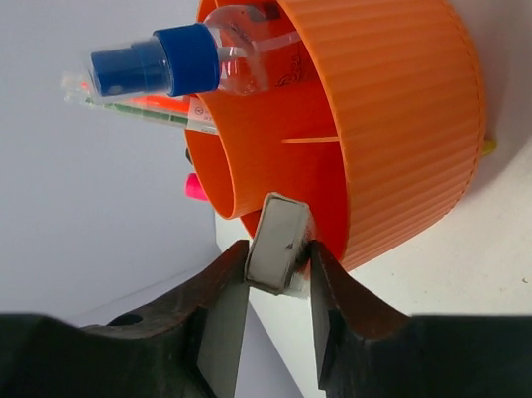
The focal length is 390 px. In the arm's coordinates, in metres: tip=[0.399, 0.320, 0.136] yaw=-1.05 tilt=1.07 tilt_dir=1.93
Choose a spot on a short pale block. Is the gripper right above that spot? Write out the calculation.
Short pale block: at (280, 246)
Spot straight below the gripper: (488, 166)
Offset right in the picture ≈ 0.009 m, after correcting for the viewing angle (in raw pixels, the point is left of the landing spot)
Offset up in the picture ≈ 0.014 m, after correcting for the viewing angle (in raw pixels, the point is below the landing spot)
Picture right, in the arm's axes = (cos(yaw), sin(yaw)) = (cos(-1.05), sin(-1.05)) = (0.498, -0.867)
Picture up, in the arm's axes = (-sin(yaw), cos(yaw)) = (0.867, 0.498)
Move = offset right * picture right + offset up * picture up = 0.009 * (0.498, -0.867) + 0.014 * (0.867, 0.498) = (0.017, -0.001) m
Goal = tip + move = (0.399, 0.320) + (0.017, -0.001) = (0.416, 0.319) m
Length of the move = sqrt(0.017^2 + (-0.001)^2) = 0.017 m
Lined up (within 0.02 m)? 0.017 < 0.02, so yes
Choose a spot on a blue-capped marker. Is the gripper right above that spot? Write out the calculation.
Blue-capped marker: at (181, 61)
Spot straight below the gripper: (488, 166)
Offset right in the picture ≈ -0.035 m
Offset up in the picture ≈ 0.065 m
Picture right, in the arm's axes = (cos(yaw), sin(yaw)) = (cos(-1.05), sin(-1.05)) = (0.498, -0.867)
Picture up, in the arm's axes = (-sin(yaw), cos(yaw)) = (0.867, 0.498)
Move = offset right * picture right + offset up * picture up = -0.035 * (0.498, -0.867) + 0.065 * (0.867, 0.498) = (0.039, 0.063) m
Goal = tip + move = (0.399, 0.320) + (0.039, 0.063) = (0.438, 0.383) m
Length of the move = sqrt(0.039^2 + 0.063^2) = 0.074 m
Lined up (within 0.02 m)? 0.074 >= 0.02, so no
